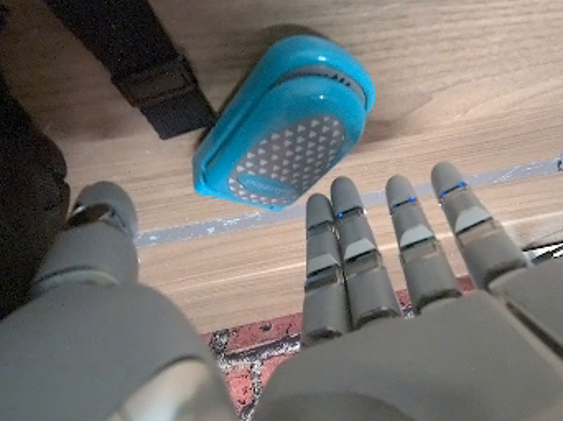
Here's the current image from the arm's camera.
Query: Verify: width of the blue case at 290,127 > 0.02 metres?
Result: yes
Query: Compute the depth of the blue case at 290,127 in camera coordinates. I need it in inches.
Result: around 5.5 inches
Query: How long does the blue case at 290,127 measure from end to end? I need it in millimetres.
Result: around 78 millimetres
